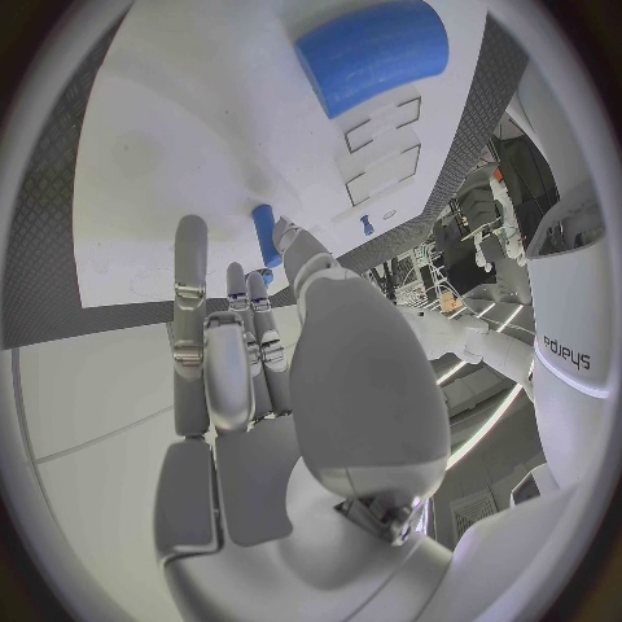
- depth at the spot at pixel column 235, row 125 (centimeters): 7
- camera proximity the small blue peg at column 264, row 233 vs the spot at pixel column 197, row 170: spot at pixel column 197, row 170
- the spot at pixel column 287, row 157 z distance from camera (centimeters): 10
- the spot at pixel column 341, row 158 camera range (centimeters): 11
